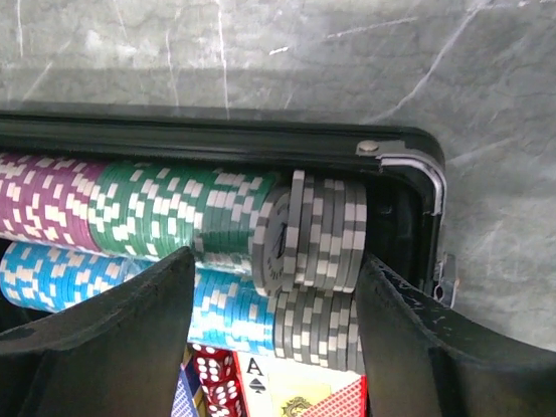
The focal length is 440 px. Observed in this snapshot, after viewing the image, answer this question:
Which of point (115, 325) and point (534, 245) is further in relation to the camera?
point (534, 245)

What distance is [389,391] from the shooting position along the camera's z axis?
0.304 feet

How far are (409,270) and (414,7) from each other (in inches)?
3.30

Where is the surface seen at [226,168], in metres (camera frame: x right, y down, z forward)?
(-0.018, -0.015, 0.159)

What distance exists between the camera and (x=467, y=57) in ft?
0.45

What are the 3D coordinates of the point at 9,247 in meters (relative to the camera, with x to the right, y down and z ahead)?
(-0.127, 0.019, 0.209)

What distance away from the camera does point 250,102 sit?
16.9 centimetres

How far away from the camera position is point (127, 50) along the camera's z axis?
0.572 feet

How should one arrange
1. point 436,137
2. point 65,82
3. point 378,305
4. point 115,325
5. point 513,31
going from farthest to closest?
point 65,82 > point 436,137 > point 513,31 > point 378,305 > point 115,325

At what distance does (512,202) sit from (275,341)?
0.337ft

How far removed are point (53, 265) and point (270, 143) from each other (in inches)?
4.82

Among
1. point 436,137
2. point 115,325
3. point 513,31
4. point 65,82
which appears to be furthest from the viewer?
point 65,82

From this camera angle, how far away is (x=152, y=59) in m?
0.17

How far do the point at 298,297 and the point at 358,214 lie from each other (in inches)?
1.86

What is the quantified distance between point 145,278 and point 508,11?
0.13 metres

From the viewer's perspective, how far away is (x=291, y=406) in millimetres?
222

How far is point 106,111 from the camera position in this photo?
7.61 inches

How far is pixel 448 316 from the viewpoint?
0.09 m

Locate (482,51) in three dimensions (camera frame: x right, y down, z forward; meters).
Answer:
(0.065, -0.050, 0.134)

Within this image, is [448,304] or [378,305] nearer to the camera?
[378,305]

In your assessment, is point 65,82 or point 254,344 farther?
point 65,82

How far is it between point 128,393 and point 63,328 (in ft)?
0.06

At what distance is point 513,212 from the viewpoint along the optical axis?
0.521 feet
